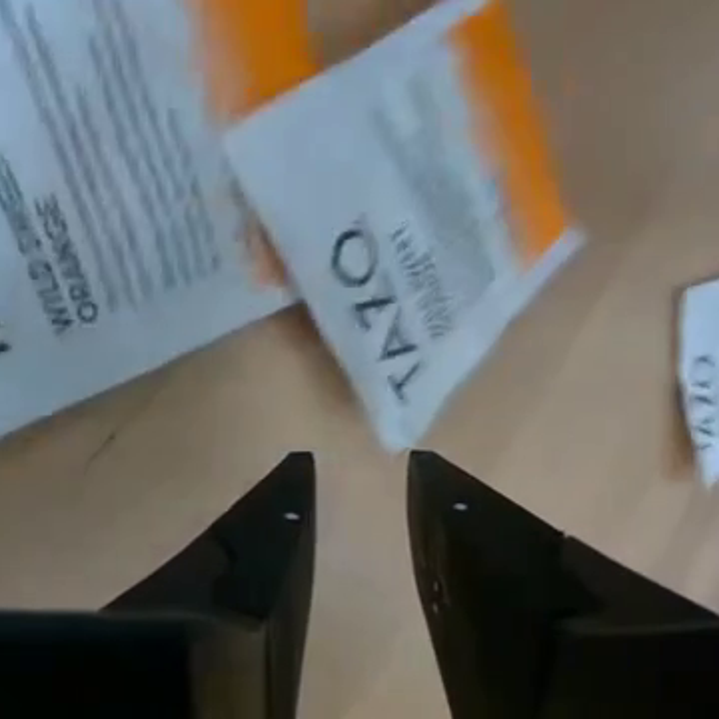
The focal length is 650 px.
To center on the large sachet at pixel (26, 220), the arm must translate left.
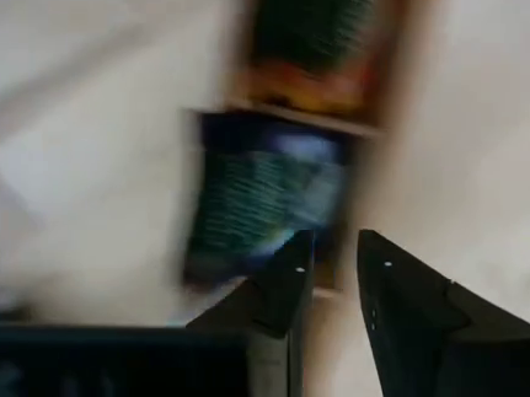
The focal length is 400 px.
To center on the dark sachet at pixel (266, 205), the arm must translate left.
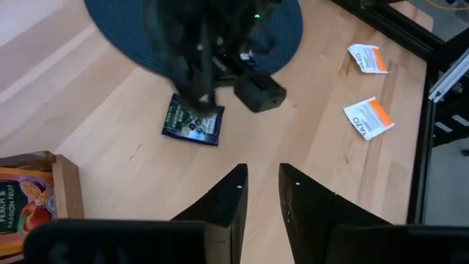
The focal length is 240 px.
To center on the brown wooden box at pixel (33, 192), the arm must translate left.
